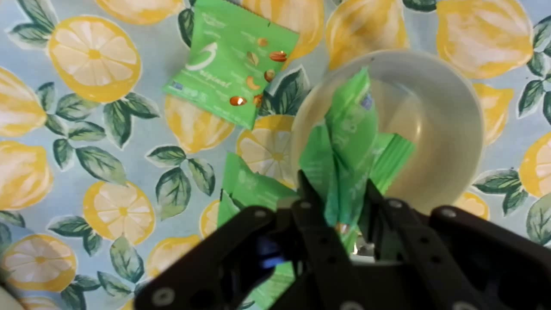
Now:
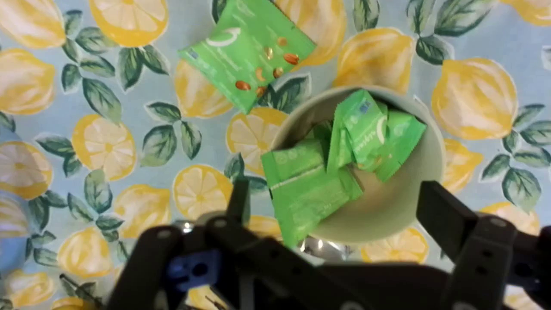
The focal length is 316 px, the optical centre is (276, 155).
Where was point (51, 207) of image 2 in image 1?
[84, 292]
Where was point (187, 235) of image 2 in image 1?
on the gripper
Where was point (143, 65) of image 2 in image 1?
[131, 115]
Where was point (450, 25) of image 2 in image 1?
out of view
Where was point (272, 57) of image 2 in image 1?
[258, 61]
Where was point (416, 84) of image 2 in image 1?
[416, 38]
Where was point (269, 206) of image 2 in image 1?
hidden
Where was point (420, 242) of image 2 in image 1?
[477, 203]
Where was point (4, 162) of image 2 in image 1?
[24, 261]
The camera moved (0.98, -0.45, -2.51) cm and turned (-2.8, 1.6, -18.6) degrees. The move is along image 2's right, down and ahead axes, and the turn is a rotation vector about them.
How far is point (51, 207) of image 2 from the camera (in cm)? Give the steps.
Match in image 1: (84, 292)
Lens distortion: small
With the camera's turn undone = (84, 292) rotated by (2.8, -1.6, 18.6) degrees = (43, 207)
Shift in x = 43 - 51 = -8 px, too small to triangulate
Depth: about 38.9 cm
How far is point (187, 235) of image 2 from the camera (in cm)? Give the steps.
Match in image 1: it moves with the camera, so can't triangulate
Depth: about 11.6 cm
